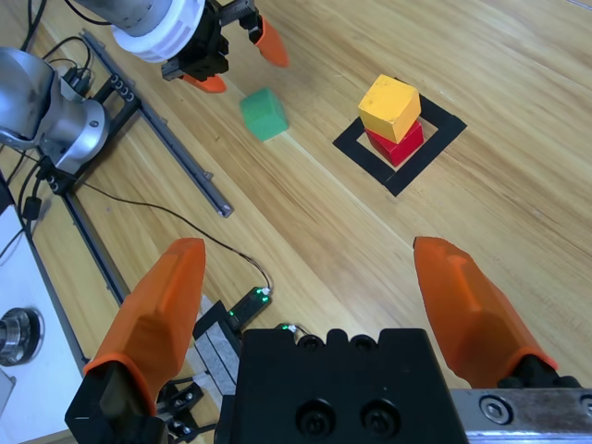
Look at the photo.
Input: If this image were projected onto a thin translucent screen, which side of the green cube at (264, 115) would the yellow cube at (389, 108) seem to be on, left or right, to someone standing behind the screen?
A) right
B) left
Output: B
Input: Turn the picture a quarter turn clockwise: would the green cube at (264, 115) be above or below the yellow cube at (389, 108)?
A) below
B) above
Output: B
